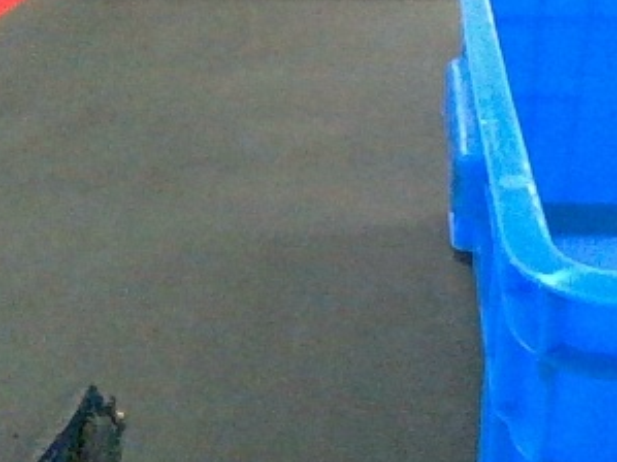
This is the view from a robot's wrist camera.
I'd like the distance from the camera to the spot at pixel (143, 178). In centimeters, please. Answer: Roughly 65.3 cm from the viewpoint.
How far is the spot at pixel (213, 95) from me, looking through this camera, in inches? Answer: It's 31.3 in away.
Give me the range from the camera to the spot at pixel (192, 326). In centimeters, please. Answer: About 48.2 cm from the camera.
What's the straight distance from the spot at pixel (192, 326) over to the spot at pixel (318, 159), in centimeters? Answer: It's about 22.7 cm.
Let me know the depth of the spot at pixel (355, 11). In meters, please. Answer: 1.011 m from the camera.
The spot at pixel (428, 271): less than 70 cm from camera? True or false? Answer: true
